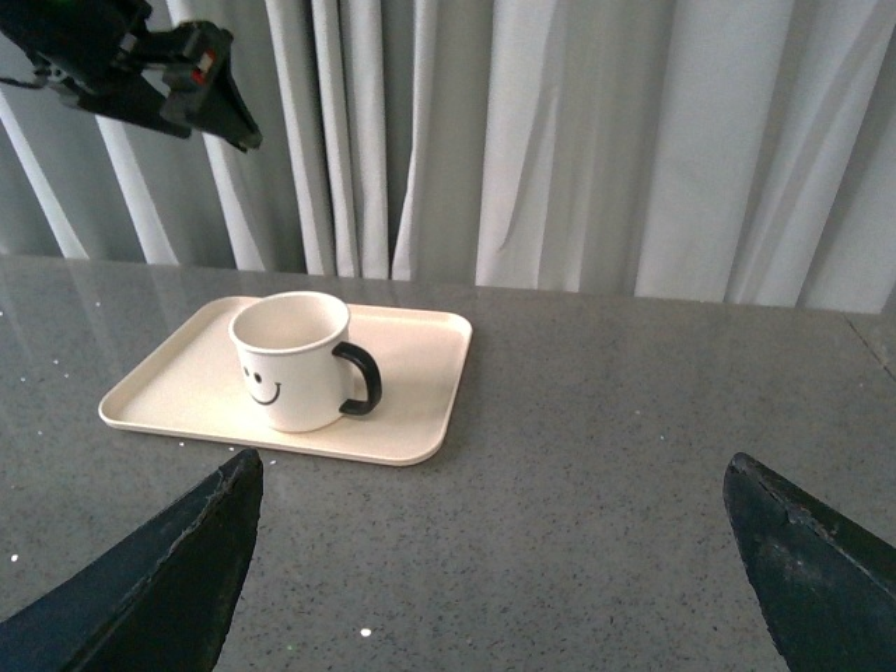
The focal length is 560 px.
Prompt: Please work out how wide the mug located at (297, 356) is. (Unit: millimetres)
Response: 93 millimetres

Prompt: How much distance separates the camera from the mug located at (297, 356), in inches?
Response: 16.5 inches

